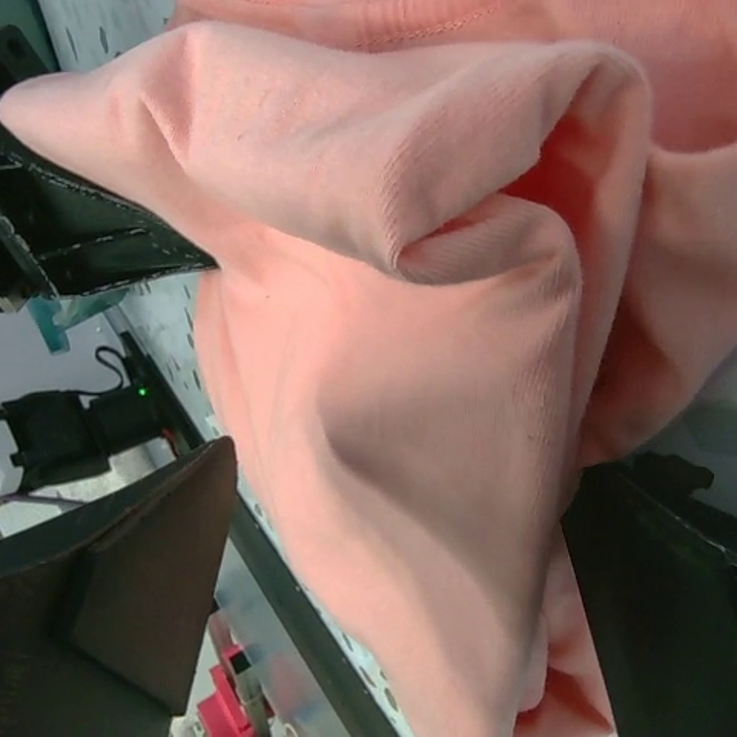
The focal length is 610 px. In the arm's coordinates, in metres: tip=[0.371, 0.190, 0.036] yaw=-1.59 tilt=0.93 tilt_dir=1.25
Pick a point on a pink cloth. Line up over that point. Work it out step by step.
Pink cloth: pixel (493, 223)
Spot straight below the gripper: (396, 450)
Offset right in the picture: about 0.036 m
Offset up in the picture: about 0.073 m
Picture right, in the arm's axes = (cos(yaw), sin(yaw)) = (cos(-1.59), sin(-1.59)) = (-0.019, -1.000)
Picture up, in the arm's axes = (-sin(yaw), cos(yaw)) = (1.000, -0.019)
Move = offset right * picture right + offset up * picture up = 0.036 * (-0.019, -1.000) + 0.073 * (1.000, -0.019) = (0.072, -0.037) m
New position = tip + move = (0.371, 0.190) + (0.072, -0.037) = (0.443, 0.153) m
Distance to move = sqrt(0.072^2 + (-0.037)^2) = 0.081 m
Lined up before moving (within 0.02 m)? 0.081 >= 0.02, so no
